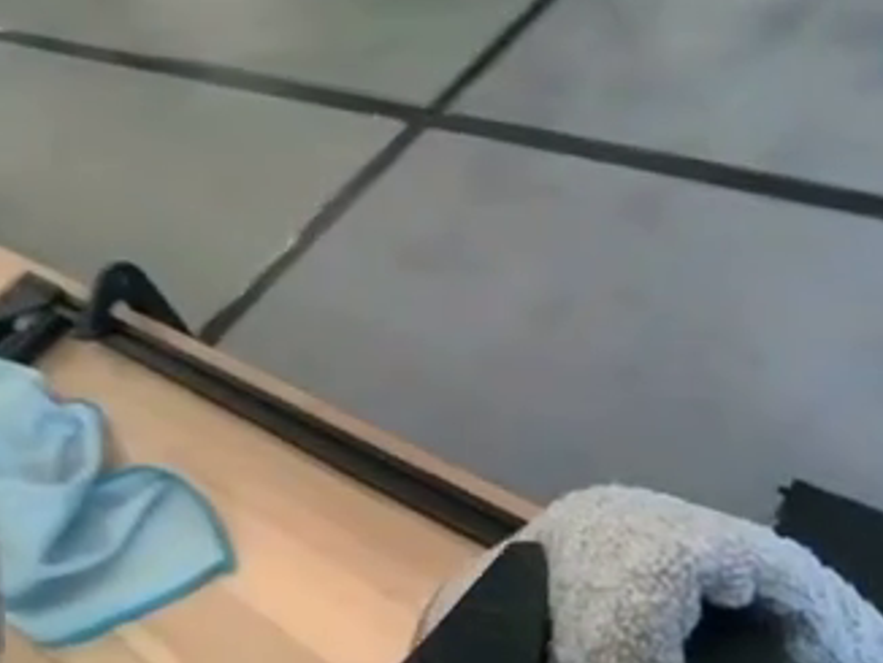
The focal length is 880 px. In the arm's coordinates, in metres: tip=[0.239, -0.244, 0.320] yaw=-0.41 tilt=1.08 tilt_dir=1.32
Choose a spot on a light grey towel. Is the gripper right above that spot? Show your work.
Light grey towel: pixel (651, 556)
Going straight down, the gripper lands at: (586, 582)
Gap right in the picture: about 0.010 m
Gap up in the picture: about -0.010 m, ignoring height (the point only appears above the landing spot because of the viewpoint)
Picture right, in the arm's axes = (cos(yaw), sin(yaw)) = (cos(-0.41), sin(-0.41)) = (0.917, -0.399)
Picture up, in the arm's axes = (-sin(yaw), cos(yaw)) = (0.399, 0.917)
Move = gap right * picture right + gap up * picture up = 0.010 * (0.917, -0.399) + (-0.010) * (0.399, 0.917) = (0.005, -0.013) m
New position = tip + move = (0.239, -0.244) + (0.005, -0.013) = (0.244, -0.257) m
Length of the move = sqrt(0.005^2 + (-0.013)^2) = 0.014 m
Lined up (within 0.02 m)? 0.014 < 0.02, so yes
